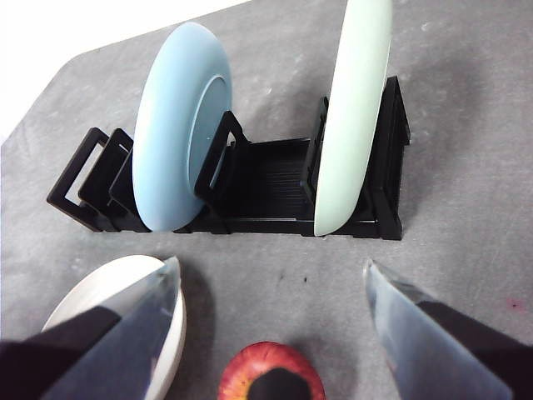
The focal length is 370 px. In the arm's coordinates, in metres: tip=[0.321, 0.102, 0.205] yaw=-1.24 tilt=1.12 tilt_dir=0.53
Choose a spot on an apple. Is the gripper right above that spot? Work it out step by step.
Apple: pixel (267, 370)
Spot straight below the gripper: below the image
Offset right in the image ≈ -0.055 m
Offset up in the image ≈ 0.008 m
Image right, in the arm's axes = (cos(yaw), sin(yaw)) = (cos(-1.24), sin(-1.24)) = (0.325, -0.946)
Image up, in the arm's axes = (-sin(yaw), cos(yaw)) = (0.946, 0.325)
Move = offset right * image right + offset up * image up = -0.055 * (0.325, -0.946) + 0.008 * (0.946, 0.325) = (-0.010, 0.055) m
Target = tip + move = (0.321, 0.102) + (-0.010, 0.055) = (0.311, 0.157) m
Length of the move = sqrt((-0.010)^2 + 0.055^2) = 0.056 m
Lined up (within 0.02 m)? 0.056 >= 0.02, so no
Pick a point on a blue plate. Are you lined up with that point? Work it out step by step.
Blue plate: pixel (186, 99)
Spot straight below the gripper: below the image
Offset right in the image ≈ -0.083 m
Offset up in the image ≈ 0.180 m
Image right, in the arm's axes = (cos(yaw), sin(yaw)) = (cos(-1.24), sin(-1.24)) = (0.325, -0.946)
Image up, in the arm's axes = (-sin(yaw), cos(yaw)) = (0.946, 0.325)
Move = offset right * image right + offset up * image up = -0.083 * (0.325, -0.946) + 0.180 * (0.946, 0.325) = (0.143, 0.137) m
Target = tip + move = (0.321, 0.102) + (0.143, 0.137) = (0.464, 0.239) m
Length of the move = sqrt(0.143^2 + 0.137^2) = 0.198 m
Lined up (within 0.02 m)? 0.198 >= 0.02, so no
